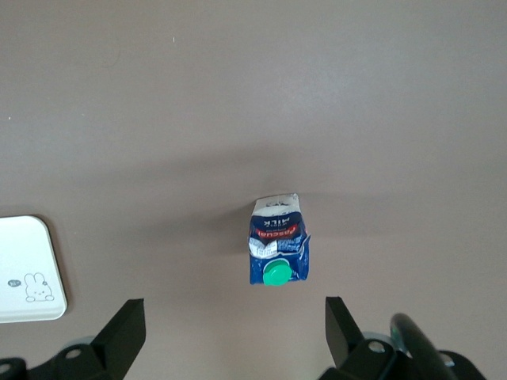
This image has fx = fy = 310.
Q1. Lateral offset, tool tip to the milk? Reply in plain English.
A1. Best guess: 3.8 cm right.

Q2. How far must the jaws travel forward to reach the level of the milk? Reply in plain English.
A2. Around 18.5 cm to go.

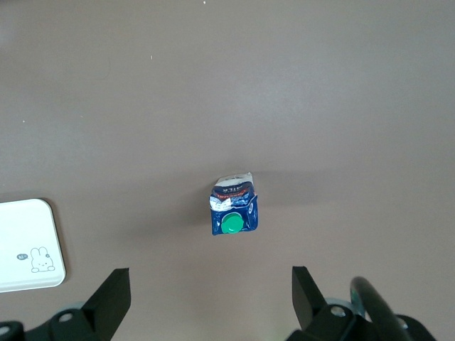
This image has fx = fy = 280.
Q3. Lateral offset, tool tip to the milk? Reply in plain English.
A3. Best guess: 2.1 cm right.

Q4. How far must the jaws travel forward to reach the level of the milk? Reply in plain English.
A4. Around 25.3 cm to go.

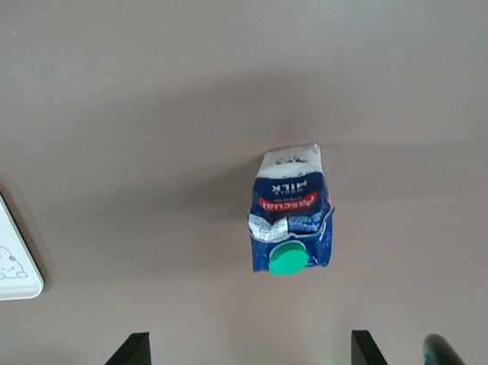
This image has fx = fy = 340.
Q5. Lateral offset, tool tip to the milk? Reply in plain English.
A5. Best guess: 2.6 cm right.

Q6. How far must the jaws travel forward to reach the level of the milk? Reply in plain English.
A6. Around 11.9 cm to go.

